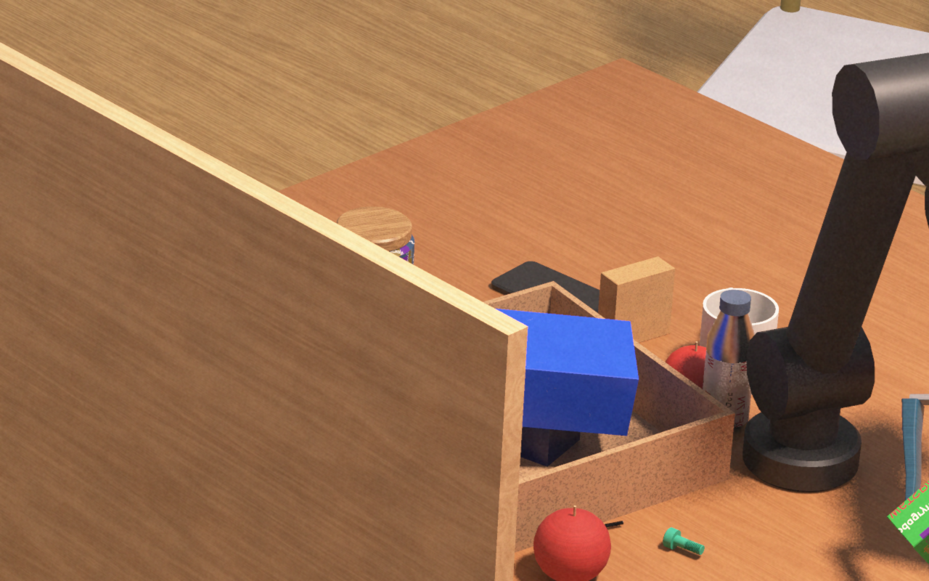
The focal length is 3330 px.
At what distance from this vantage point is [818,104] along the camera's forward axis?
14.580 ft

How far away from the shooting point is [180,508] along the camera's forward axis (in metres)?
2.78

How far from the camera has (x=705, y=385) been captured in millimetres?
3263

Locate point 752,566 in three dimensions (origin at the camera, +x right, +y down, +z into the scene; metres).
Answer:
(0.267, 0.256, 3.082)

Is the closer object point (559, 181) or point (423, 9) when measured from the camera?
point (559, 181)

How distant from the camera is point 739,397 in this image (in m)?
3.25

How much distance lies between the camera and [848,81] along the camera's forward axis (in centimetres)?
293.4

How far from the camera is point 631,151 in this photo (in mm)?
3827

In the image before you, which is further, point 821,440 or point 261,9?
point 261,9

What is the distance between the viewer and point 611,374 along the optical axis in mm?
3147

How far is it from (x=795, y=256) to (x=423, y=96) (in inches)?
75.82

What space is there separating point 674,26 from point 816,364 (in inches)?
105.21

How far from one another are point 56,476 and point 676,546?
594 millimetres

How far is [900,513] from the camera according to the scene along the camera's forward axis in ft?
9.45

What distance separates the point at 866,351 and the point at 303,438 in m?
0.75

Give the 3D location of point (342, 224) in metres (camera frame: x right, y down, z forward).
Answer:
(-0.126, -0.068, 3.423)

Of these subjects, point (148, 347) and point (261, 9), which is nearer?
point (148, 347)

